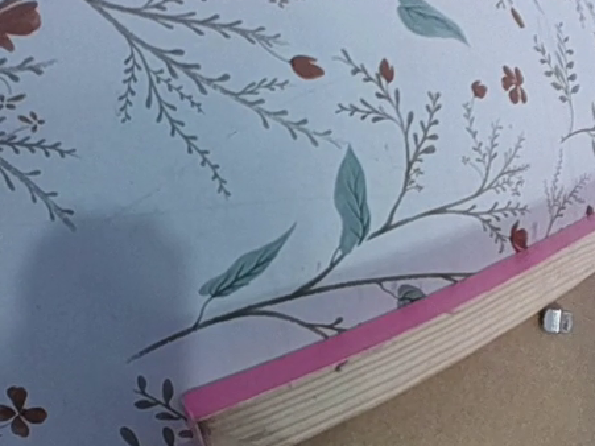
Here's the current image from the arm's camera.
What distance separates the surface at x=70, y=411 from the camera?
Around 8.8 centimetres.
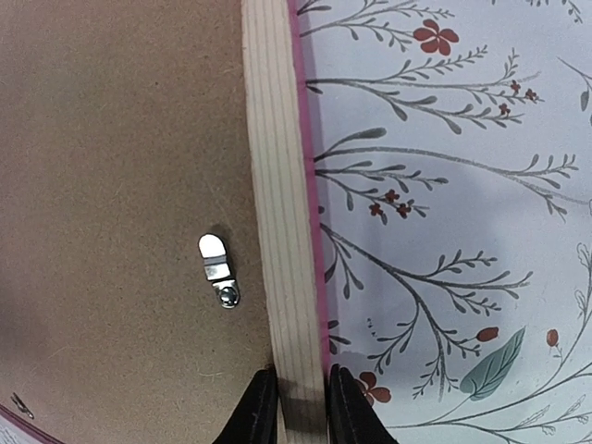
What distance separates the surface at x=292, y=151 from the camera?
Around 8.1 centimetres.
